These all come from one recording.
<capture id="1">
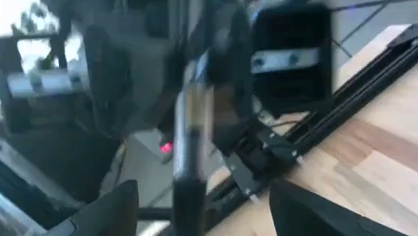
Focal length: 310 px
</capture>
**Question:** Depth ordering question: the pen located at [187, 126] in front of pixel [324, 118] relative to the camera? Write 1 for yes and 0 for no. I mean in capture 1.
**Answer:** 1

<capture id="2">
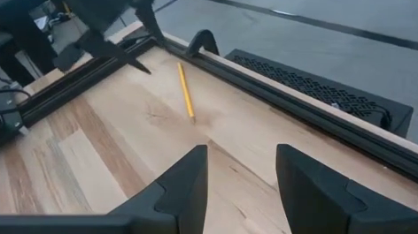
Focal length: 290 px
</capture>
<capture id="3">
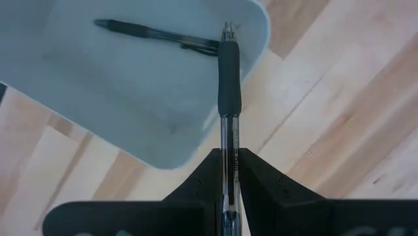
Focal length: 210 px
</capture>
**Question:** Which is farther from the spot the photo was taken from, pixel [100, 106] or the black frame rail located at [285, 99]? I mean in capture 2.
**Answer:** Pixel [100, 106]

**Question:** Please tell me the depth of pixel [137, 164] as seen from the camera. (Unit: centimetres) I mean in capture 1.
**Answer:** 431.4 cm

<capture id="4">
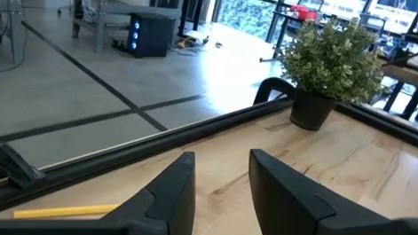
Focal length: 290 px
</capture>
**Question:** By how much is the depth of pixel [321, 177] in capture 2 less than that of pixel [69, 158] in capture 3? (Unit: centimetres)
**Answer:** 17.7 cm

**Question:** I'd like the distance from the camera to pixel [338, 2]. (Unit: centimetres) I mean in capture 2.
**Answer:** 224.5 cm

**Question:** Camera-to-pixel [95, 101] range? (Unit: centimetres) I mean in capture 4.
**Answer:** 217.1 cm

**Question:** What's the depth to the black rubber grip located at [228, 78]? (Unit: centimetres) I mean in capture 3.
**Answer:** 9.9 cm

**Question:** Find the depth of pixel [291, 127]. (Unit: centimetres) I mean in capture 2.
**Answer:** 37.9 cm

